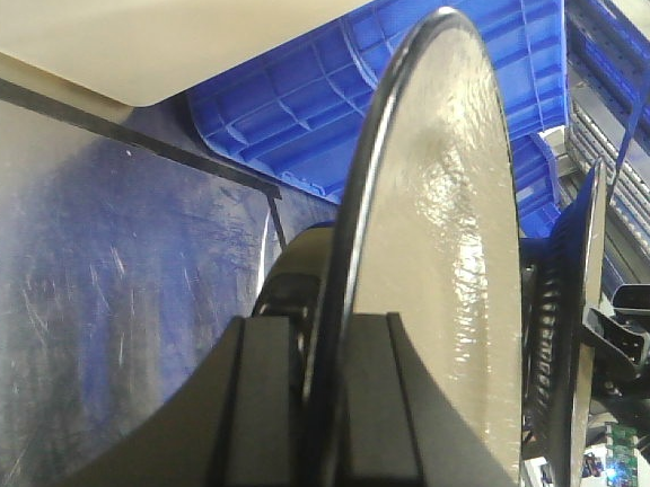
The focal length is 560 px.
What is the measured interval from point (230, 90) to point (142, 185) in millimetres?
126

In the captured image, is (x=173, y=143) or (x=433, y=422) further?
(x=173, y=143)

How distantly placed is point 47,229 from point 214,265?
0.156 m

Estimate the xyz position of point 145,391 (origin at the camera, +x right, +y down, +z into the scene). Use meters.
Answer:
(-0.099, 0.082, 0.311)

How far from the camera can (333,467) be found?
0.242 ft

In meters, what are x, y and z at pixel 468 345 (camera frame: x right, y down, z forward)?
(0.059, 0.042, 0.233)

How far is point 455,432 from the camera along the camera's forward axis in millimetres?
78

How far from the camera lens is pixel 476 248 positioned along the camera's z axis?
0.231 metres

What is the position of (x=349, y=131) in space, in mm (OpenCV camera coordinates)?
(24, -110, 538)

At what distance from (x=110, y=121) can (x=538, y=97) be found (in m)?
0.467

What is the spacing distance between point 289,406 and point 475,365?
170mm

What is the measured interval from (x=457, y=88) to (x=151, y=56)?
8.99 inches

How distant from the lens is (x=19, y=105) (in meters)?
0.311

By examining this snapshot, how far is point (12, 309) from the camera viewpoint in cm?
26.3

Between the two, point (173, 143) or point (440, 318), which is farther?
point (173, 143)

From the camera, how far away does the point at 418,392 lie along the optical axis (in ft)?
0.281

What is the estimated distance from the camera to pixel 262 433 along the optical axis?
78mm

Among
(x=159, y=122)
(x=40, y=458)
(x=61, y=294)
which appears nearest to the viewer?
(x=40, y=458)

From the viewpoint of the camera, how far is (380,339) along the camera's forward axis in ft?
0.319

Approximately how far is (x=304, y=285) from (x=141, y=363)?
22.6cm

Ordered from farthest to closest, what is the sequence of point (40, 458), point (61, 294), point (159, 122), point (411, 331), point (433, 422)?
point (159, 122) > point (61, 294) > point (40, 458) > point (411, 331) > point (433, 422)

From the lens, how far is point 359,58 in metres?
0.431

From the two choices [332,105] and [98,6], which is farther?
[332,105]
